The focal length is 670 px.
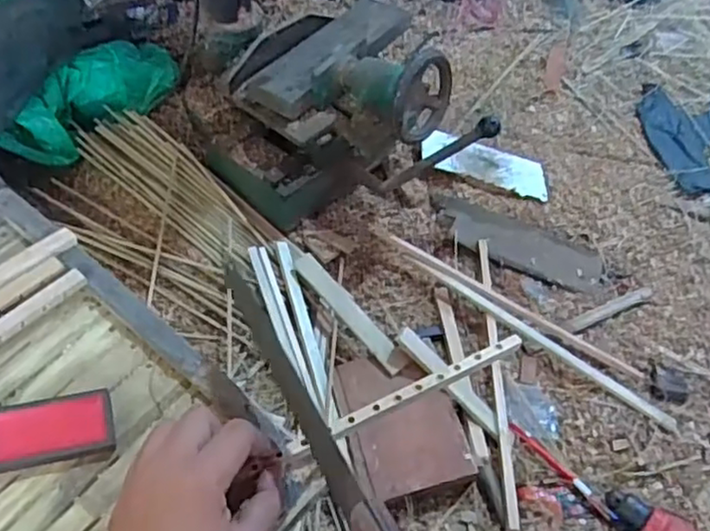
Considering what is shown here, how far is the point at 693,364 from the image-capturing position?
966mm

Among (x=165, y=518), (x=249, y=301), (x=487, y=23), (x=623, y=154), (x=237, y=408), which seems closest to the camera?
(x=165, y=518)

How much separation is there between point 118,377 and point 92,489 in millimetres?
79

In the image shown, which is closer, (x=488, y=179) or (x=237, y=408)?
(x=237, y=408)

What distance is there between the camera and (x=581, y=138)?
122.6 cm

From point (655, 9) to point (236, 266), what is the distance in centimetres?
116.8

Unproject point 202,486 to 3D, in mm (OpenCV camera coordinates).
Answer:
(-84, 122, 367)

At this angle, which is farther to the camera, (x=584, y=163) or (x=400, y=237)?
(x=584, y=163)

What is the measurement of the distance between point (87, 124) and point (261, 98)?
0.31m

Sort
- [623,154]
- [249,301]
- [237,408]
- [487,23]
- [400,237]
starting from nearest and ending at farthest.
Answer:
[237,408] → [249,301] → [400,237] → [623,154] → [487,23]

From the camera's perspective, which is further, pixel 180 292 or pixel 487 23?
pixel 487 23

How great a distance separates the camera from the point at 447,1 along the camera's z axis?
4.636 feet

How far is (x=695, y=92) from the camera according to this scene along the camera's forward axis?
1.34 meters

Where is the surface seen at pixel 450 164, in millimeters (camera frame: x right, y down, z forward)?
(154, -162, 1083)

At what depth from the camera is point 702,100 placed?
1.32m

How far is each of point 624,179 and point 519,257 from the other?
0.967 feet

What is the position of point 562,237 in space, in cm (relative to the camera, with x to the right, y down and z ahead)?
(32.8, -4.4, 106.5)

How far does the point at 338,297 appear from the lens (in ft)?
2.90

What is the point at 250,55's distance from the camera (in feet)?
2.97

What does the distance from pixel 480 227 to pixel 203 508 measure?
29.80 inches

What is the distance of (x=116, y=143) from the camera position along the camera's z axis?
39.32 inches

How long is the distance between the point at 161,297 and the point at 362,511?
1.943 ft

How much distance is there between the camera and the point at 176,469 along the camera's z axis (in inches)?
14.81
